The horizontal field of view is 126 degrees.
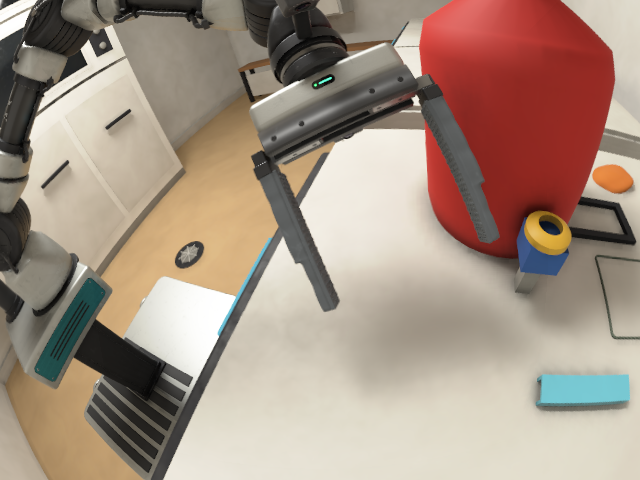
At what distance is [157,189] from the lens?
264.5 cm

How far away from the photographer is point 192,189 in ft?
8.710

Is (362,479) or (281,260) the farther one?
(281,260)

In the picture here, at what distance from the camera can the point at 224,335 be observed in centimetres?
37.8

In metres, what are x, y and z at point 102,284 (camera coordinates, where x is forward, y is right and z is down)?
(0.434, -0.406, 0.083)

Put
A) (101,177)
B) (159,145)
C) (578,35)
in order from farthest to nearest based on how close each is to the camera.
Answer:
1. (159,145)
2. (101,177)
3. (578,35)

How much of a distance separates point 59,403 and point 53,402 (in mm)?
102

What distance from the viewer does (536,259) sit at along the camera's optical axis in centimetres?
22.8

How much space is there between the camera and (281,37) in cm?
19.9

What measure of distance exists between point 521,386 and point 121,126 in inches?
119.19

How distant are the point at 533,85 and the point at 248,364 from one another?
0.400m

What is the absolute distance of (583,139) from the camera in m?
0.180

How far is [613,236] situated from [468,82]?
1.127 feet

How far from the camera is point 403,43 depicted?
4.189ft

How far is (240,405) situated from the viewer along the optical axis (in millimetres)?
280

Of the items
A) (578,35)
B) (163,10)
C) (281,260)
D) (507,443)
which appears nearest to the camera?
(578,35)

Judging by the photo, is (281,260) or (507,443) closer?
(507,443)

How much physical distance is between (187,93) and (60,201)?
8.950ft

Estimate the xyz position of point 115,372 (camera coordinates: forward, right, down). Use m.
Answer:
(0.493, -0.459, 0.297)

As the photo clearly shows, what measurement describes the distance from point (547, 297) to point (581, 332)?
0.064 meters

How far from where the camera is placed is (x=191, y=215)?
233.7 centimetres

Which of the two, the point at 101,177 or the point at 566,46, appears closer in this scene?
the point at 566,46

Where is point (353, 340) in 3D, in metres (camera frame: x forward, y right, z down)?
(0.309, 0.037, 0.112)
